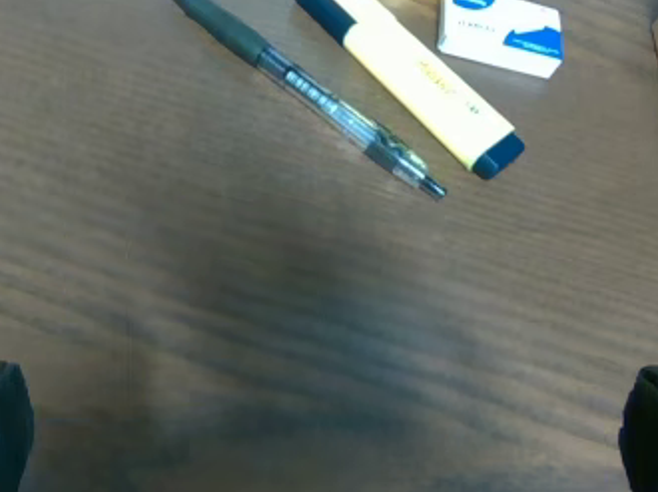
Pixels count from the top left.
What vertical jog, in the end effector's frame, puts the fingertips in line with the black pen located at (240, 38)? Up by 0.7 cm
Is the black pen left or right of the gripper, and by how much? Left by 3.2 cm
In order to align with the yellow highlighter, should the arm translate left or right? Right
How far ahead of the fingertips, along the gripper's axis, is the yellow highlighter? 17.4 cm
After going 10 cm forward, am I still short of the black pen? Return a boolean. True
